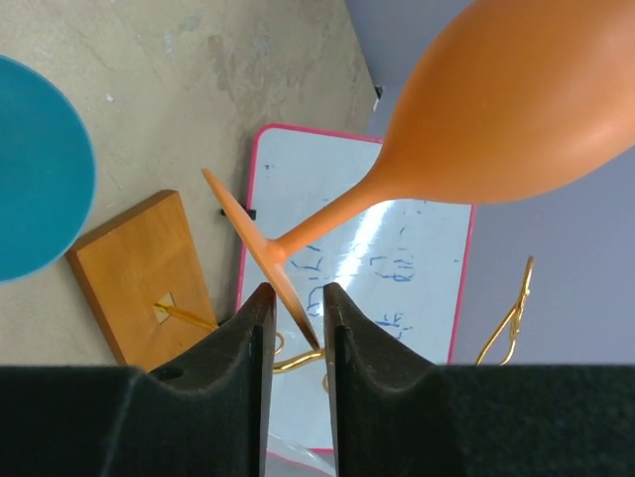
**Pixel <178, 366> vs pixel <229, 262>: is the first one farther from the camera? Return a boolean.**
false

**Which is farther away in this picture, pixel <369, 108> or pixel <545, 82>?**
Pixel <369, 108> lies farther out.

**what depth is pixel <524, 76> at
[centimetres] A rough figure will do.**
It's about 14 cm away.

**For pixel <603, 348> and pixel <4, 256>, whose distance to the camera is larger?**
Pixel <603, 348> is more distant.

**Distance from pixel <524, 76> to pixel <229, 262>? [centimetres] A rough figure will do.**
~46 cm

